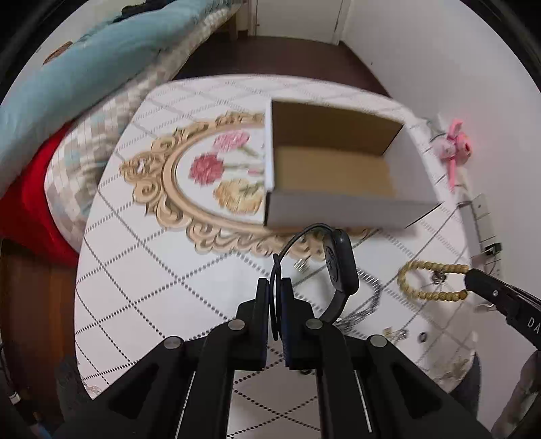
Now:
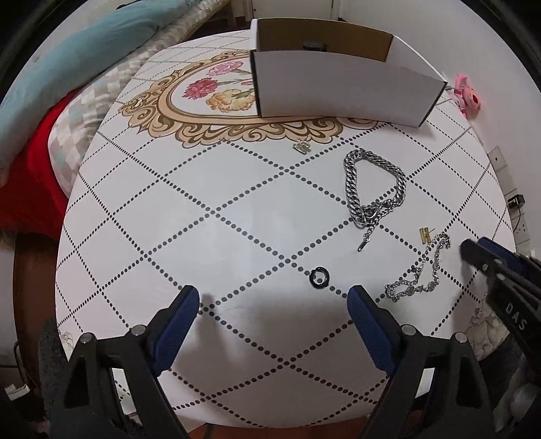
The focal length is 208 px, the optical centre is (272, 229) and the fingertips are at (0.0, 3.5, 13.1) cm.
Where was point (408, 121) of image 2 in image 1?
[397, 225]
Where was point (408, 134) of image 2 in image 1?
[395, 238]
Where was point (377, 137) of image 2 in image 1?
[367, 248]
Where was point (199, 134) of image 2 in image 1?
[210, 237]
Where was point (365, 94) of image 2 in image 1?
[365, 215]
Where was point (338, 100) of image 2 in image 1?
[339, 219]
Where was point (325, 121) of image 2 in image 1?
[324, 234]
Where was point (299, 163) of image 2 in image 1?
[298, 282]
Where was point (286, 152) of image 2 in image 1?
[288, 270]
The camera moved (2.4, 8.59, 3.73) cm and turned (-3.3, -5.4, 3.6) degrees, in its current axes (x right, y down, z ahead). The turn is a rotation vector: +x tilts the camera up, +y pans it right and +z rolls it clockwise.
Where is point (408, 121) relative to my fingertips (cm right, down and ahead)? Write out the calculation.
Match in image 1: (397, 225)
Lens distortion: too large to triangulate
Estimated depth ≈ 15.7 cm
Right of the camera ≈ 13.9 cm
Down from the camera ≈ -11.1 cm
Offset = (right, down, depth) - fingertips = (13.9, -11.1, 15.7) - (0.0, 3.5, 13.1) = (13.9, -14.6, 2.6) cm
Between the fingers? no
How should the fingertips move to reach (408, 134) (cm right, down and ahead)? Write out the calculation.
Match in image 1: (395, 238)
Lens distortion: too large to triangulate
Estimated depth ≈ 16.0 cm
Right of the camera ≈ 13.7 cm
Down from the camera ≈ -9.6 cm
Offset = (right, down, depth) - fingertips = (13.7, -9.6, 16.0) - (0.0, 3.5, 13.1) = (13.7, -13.1, 2.9) cm
Between the fingers? no
